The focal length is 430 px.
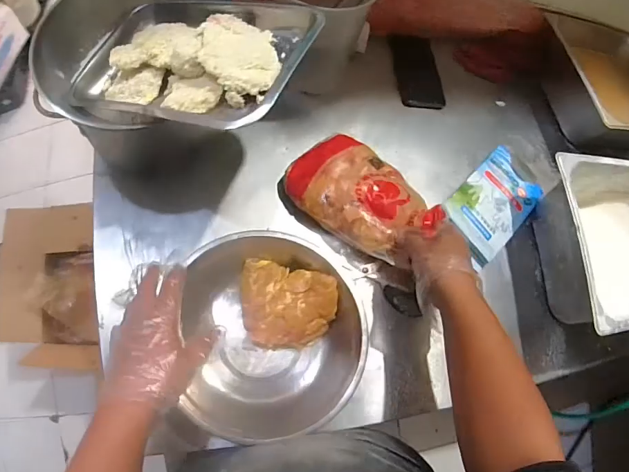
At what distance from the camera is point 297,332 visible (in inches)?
20.59

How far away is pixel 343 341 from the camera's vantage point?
0.524 m

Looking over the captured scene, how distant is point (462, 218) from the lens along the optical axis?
0.620m

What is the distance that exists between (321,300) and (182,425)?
250 mm

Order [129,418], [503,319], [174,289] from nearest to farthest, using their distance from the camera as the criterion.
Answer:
[129,418] < [174,289] < [503,319]

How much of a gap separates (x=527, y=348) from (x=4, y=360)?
1581 millimetres

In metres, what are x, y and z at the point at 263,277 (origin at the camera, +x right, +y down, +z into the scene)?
(-0.066, 0.053, 0.544)

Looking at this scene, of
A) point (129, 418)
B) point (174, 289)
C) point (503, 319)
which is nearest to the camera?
point (129, 418)

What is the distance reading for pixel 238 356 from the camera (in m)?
0.549

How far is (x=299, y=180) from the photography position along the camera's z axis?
23.15 inches

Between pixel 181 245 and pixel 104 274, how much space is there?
11.9 centimetres

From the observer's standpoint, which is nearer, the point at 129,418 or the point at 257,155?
the point at 129,418

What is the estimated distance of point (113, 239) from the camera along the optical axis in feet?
1.857

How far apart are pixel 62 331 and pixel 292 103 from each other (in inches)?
33.51

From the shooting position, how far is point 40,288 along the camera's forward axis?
0.953 meters

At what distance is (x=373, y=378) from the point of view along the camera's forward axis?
550 mm

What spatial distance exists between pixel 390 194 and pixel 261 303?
8.69 inches

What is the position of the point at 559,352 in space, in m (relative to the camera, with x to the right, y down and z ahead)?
(0.408, 0.175, 0.594)

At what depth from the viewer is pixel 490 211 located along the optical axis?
632mm

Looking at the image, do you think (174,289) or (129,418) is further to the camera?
(174,289)

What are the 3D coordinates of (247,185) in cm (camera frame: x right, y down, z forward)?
(-9.7, -7.5, 61.9)

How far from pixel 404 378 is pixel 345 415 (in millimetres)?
104
